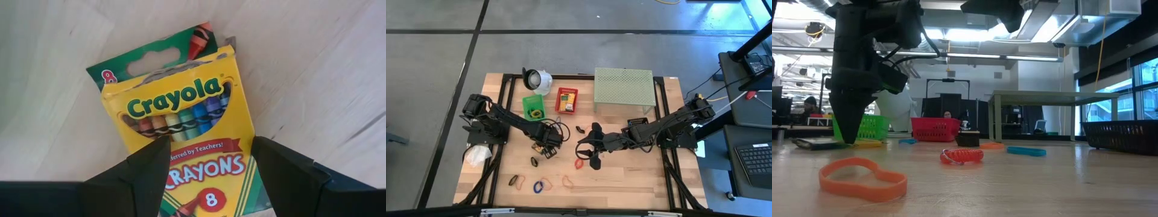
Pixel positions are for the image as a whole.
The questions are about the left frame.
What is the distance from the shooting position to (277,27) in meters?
0.094

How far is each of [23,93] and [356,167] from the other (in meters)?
0.200

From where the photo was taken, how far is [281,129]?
0.364 feet

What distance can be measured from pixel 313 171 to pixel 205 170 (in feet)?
0.182

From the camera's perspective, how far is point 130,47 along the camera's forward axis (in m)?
0.100

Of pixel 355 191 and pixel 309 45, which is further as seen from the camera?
pixel 309 45

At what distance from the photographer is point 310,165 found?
0.071m

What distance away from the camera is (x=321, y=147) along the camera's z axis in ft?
0.372

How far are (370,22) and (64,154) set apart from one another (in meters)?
0.182

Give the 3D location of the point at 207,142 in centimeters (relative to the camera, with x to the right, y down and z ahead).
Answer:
(0.6, 1.6, 10.2)

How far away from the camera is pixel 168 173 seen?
10.1 cm

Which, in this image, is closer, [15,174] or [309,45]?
[309,45]

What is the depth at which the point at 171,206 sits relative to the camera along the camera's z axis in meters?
0.115

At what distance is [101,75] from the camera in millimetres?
103

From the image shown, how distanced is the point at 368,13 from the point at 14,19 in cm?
17.3

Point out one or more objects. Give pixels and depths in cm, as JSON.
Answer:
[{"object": "flat yellow-and-green cardboard crayon box", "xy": [188, 142], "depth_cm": 10.2}]

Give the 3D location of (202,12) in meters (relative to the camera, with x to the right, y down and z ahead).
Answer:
(0.004, -0.047, 0.093)
